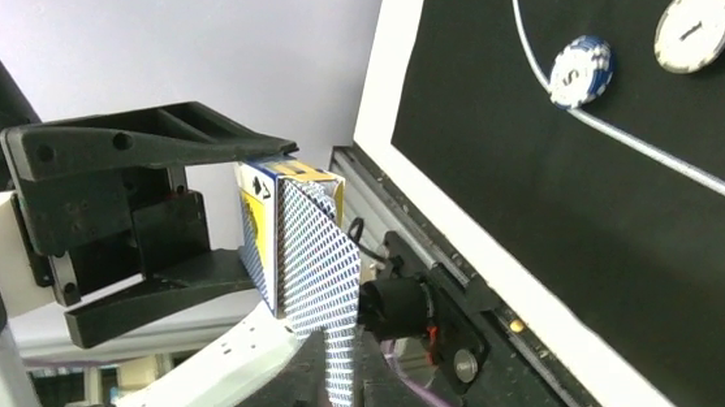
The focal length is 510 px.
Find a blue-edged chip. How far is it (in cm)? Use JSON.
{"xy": [583, 68], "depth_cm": 32.3}
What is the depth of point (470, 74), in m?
0.447
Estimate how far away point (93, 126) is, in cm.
24.1
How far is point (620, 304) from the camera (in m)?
0.332
